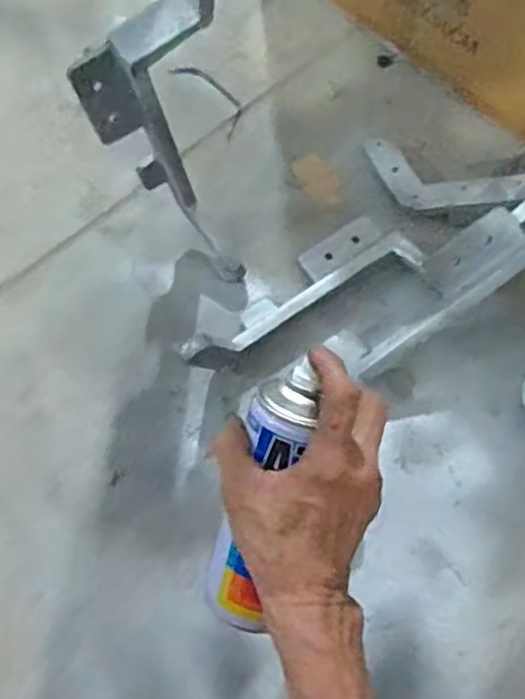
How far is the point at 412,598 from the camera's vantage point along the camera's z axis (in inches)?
26.66

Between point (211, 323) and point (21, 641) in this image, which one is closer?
point (21, 641)

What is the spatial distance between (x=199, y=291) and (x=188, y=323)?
0.139ft

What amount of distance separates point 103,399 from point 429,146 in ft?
1.630

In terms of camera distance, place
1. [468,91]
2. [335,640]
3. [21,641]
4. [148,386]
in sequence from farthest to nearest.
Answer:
[468,91] → [148,386] → [21,641] → [335,640]

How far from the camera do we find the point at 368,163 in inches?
34.20

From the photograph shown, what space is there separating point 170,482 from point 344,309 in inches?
10.48

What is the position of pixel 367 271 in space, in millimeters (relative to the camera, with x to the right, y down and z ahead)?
(120, -91, 807)

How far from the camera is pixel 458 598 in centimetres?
67.3

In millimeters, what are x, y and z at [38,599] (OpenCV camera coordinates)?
(-212, 234, 689)

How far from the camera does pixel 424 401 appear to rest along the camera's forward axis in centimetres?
75.1

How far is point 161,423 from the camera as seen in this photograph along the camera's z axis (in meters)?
0.751

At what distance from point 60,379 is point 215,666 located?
1.096ft

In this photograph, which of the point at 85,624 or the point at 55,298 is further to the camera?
the point at 55,298

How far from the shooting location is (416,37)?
0.902m

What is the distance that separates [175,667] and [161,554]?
0.097 meters

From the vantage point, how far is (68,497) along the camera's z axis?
0.727m

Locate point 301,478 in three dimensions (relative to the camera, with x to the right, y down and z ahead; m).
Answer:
(0.022, 0.072, 0.409)

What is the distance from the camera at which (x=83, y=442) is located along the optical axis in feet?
2.468

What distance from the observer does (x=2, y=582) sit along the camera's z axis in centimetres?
69.5

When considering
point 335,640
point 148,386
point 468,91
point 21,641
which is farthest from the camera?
point 468,91

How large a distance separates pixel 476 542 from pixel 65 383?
45.2 centimetres
